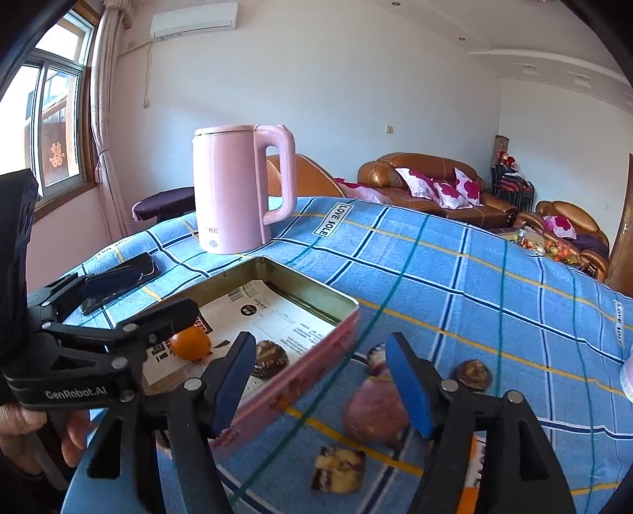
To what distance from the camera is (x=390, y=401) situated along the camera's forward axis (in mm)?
132

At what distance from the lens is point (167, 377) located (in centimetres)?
17.9

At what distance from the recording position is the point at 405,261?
34.4 cm

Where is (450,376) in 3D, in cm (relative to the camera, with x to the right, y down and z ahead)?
(12.2, 9.8, 18.8)

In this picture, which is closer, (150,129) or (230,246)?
(230,246)

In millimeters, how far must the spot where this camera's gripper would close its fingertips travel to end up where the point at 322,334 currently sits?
113

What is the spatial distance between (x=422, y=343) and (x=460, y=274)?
0.14 metres

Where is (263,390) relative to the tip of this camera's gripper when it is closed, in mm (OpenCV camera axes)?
(-36, 38, 8)

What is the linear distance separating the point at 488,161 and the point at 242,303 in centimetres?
443.8

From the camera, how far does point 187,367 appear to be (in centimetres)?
19.2

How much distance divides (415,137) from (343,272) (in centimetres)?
291.9

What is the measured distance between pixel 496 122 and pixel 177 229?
4.78m

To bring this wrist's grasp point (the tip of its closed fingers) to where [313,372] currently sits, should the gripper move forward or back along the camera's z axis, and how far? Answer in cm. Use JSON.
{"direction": "forward", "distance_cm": 4.9}

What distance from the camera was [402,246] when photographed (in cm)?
36.5

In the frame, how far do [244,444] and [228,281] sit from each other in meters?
0.18

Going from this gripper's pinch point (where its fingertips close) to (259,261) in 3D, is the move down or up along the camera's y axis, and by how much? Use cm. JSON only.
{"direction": "up", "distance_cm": 5.0}

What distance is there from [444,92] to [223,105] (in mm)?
2738

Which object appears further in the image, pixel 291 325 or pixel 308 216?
pixel 308 216

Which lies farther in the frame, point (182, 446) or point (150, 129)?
point (150, 129)

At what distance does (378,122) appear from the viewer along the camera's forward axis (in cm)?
223.9

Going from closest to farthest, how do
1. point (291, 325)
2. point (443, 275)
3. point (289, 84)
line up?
1. point (291, 325)
2. point (443, 275)
3. point (289, 84)

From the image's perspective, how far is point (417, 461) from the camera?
12.5 centimetres

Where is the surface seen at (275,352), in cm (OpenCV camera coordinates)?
(-3.7, 6.7, 19.2)

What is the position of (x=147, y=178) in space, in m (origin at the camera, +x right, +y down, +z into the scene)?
(-1.567, -0.853, 1.689)

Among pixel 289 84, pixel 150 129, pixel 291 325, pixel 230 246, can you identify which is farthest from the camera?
pixel 289 84

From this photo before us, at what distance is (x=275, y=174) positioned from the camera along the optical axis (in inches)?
45.82

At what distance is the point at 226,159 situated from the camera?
0.32 metres
